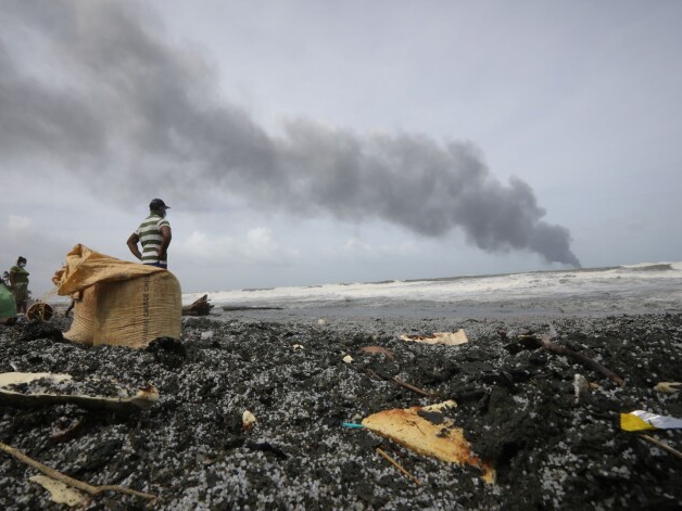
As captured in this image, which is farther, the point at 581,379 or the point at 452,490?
the point at 581,379

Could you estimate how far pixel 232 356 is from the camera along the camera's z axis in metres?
3.91

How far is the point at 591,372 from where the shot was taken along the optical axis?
2708 millimetres

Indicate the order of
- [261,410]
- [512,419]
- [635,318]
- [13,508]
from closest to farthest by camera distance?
[13,508] → [512,419] → [261,410] → [635,318]

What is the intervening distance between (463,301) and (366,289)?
51.7 feet

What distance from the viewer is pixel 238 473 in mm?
1962

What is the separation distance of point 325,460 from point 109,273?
2.83 metres

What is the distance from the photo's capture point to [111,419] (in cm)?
238

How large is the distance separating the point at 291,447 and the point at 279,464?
205mm

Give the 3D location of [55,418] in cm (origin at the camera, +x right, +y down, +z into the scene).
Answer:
(-176, 101, 231)

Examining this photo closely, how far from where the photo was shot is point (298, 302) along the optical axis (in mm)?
19650

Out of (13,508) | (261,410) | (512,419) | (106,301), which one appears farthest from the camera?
(106,301)

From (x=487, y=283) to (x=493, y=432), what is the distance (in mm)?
21687

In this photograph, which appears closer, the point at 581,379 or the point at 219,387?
the point at 581,379

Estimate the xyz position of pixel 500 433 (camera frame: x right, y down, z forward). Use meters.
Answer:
(0.92, 1.03, 2.12)

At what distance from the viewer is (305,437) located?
2.44 metres

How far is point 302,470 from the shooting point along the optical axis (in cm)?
206

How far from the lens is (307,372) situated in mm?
3526

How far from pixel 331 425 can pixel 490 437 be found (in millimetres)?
1057

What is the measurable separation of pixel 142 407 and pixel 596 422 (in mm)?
2805

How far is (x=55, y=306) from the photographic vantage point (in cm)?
1801

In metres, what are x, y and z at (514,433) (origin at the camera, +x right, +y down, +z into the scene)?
(0.99, 1.02, 2.09)
